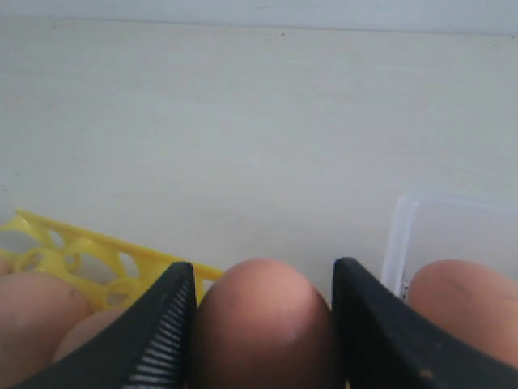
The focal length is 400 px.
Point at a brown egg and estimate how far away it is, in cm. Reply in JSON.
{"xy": [263, 331], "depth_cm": 9.1}
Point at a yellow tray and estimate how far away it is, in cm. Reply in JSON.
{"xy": [135, 267], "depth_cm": 19.3}
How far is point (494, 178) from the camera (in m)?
0.227
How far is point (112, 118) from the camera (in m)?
0.316
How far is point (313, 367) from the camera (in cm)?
9.1
